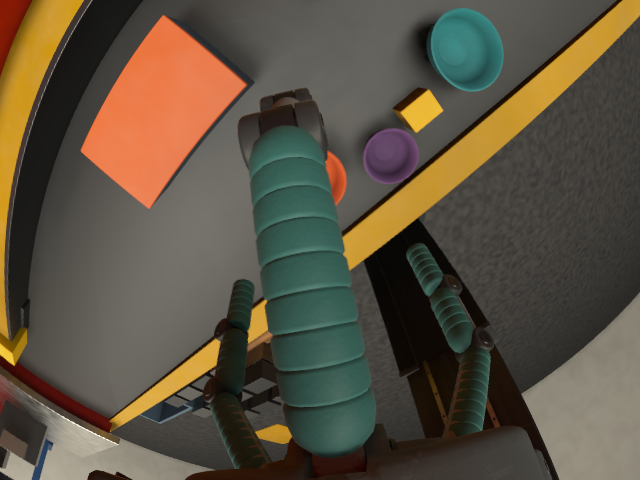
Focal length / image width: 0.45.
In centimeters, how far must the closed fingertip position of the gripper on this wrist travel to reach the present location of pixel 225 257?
32.5

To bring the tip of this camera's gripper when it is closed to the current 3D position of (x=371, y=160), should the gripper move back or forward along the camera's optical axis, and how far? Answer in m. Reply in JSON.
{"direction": "forward", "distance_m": 0.201}

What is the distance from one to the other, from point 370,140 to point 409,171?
0.232 feet

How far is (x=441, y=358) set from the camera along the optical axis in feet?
1.992

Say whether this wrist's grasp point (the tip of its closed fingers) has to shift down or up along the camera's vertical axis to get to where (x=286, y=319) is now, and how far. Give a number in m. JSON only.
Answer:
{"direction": "down", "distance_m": 0.020}

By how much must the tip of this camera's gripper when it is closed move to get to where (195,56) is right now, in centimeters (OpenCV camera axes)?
(-12.8, -18.1, 6.0)

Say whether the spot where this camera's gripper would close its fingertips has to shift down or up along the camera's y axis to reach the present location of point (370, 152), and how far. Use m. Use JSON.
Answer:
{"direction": "up", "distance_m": 0.110}

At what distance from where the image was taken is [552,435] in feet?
8.545

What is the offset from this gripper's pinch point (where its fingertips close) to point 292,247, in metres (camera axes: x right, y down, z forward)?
(-0.004, 0.009, -0.131)

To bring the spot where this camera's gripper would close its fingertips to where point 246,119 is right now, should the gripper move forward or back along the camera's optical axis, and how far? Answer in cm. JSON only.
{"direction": "back", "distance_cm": 11.9}

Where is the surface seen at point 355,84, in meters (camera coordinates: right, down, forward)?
(0.045, -0.199, 0.330)

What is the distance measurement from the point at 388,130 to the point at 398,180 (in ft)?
0.232

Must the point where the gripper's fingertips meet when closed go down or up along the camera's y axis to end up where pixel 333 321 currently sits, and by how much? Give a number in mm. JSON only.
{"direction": "down", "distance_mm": 20}

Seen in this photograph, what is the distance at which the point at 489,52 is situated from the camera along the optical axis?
27.9 cm

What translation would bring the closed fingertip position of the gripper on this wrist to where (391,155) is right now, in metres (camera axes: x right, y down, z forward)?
(0.100, -0.109, 0.205)

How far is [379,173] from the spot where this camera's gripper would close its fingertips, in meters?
0.233

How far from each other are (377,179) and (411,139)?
69 millimetres

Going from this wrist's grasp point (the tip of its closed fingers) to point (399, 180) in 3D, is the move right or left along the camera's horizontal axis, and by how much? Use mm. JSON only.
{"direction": "right", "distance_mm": 106}

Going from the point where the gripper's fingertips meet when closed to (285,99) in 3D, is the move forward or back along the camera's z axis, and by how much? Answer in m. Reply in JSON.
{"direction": "back", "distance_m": 0.093}

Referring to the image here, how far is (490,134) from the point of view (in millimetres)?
360
